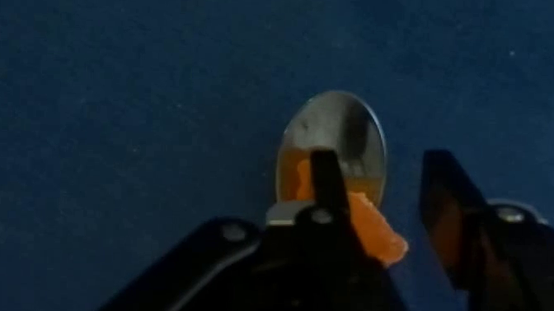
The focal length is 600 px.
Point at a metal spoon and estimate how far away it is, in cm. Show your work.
Position in the image: (335, 123)
Opposite edges: (281, 145), (385, 149)
Span in pixels = sqrt((385 - 281)^2 + (149 - 145)^2) = 104 px
True span: about 3.2 cm
Distance = focal length * true span / span in pixels = 600 * 3.2 / 104 = 18.5 cm
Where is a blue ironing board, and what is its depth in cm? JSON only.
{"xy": [82, 10], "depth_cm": 19.3}
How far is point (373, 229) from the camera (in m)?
0.167
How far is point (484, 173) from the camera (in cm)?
19.1
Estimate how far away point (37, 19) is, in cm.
19.3
